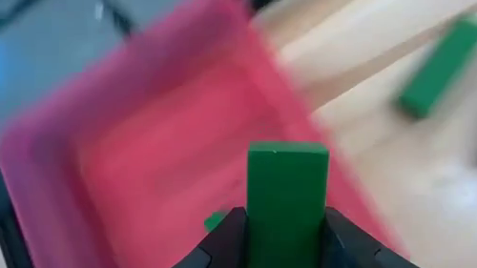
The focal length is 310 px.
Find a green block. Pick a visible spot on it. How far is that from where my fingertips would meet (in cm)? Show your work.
Where the fingertips would meet: at (280, 224), depth ≈ 11.0 cm
Green block: at (450, 58), depth ≈ 20.2 cm
Ahead = object depth − fingertip depth = 20.2 − 11.0 = 9.2 cm
Right of the fingertips ≈ 12.1 cm
Down from the fingertips ≈ -9.3 cm
Distance = √(ahead² + right² + down²) = √(9.2² + 12.1² + (-9.3)²) = 17.8 cm
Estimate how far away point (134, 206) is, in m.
0.25
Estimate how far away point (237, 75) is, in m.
0.25
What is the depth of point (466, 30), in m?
0.20
